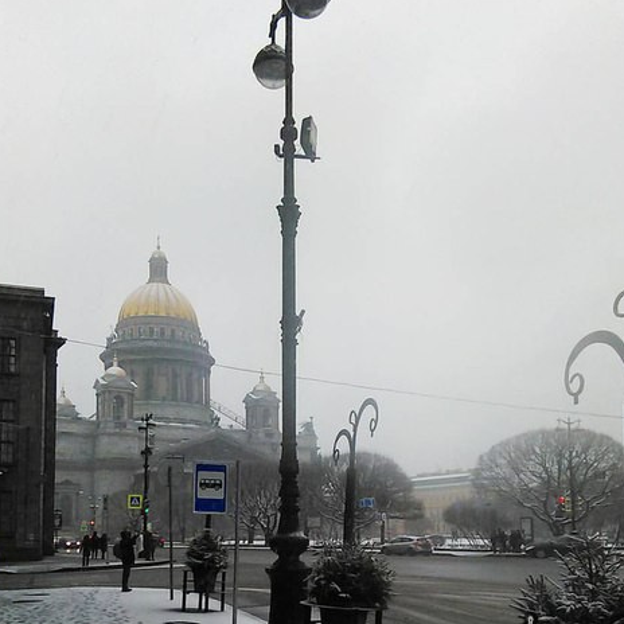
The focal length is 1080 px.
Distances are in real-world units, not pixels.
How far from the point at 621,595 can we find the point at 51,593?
21.1 m

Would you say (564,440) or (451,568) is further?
(564,440)

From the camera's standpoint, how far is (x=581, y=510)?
63.2 m

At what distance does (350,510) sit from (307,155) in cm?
1348

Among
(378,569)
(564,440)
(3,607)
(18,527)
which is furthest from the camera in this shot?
(564,440)

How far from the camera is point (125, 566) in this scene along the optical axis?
82.5ft

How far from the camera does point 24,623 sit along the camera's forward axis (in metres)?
16.9

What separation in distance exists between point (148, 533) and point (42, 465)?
6458 mm

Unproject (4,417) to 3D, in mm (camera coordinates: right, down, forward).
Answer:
(-14786, 5078, 51525)

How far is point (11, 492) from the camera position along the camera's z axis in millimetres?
51522

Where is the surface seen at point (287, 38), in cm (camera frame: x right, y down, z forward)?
(-32, -351, 1390)

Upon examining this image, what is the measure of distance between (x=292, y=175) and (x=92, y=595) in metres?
14.1

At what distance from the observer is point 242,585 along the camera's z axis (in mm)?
29940

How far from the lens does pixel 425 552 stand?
70845 millimetres

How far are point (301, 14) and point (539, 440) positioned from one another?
57745 millimetres

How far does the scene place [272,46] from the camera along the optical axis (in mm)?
13969

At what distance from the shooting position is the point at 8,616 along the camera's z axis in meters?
18.4

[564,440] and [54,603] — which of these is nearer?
[54,603]

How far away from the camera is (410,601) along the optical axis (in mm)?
24640

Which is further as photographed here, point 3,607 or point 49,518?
point 49,518

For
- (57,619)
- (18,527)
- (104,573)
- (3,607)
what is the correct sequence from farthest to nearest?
(18,527)
(104,573)
(3,607)
(57,619)

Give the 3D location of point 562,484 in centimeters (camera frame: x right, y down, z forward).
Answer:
(1515, 1045, 6545)

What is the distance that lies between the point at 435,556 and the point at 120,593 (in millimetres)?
47041
